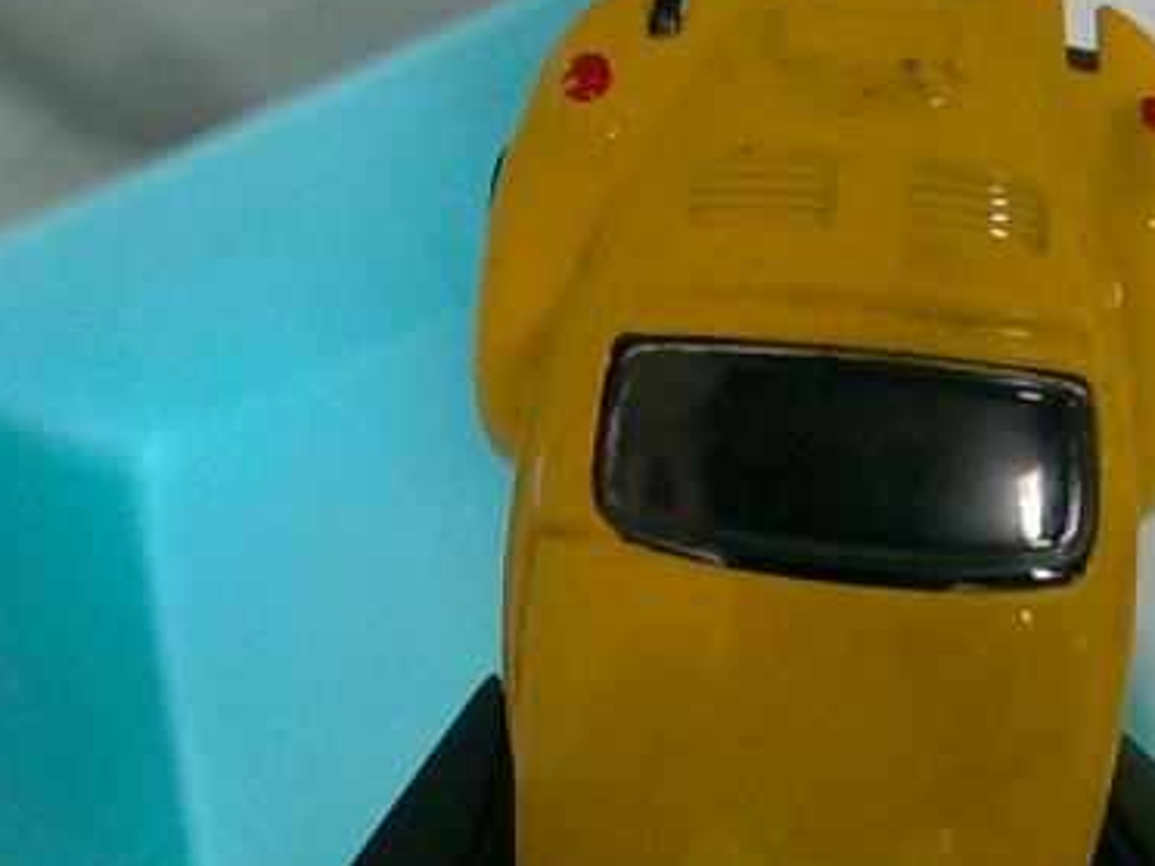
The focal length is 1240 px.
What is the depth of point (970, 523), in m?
0.066
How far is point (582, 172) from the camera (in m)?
0.078
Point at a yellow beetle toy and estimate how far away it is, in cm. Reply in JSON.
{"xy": [842, 563], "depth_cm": 6.6}
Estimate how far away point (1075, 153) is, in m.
0.076
